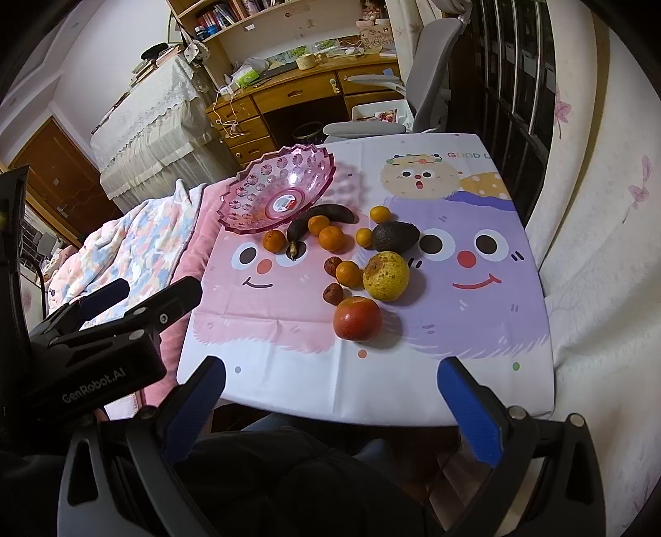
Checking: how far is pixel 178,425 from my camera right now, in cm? Roughly 7.1 cm.
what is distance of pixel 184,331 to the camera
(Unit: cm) Close to 67.6 cm.
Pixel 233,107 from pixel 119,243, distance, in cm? Around 102.2 cm, point to point.
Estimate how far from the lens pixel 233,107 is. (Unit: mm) Pixel 233,107 sits about 1127 mm away.
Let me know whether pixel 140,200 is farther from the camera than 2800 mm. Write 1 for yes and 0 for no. 0
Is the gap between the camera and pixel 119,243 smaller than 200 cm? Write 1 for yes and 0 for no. 1
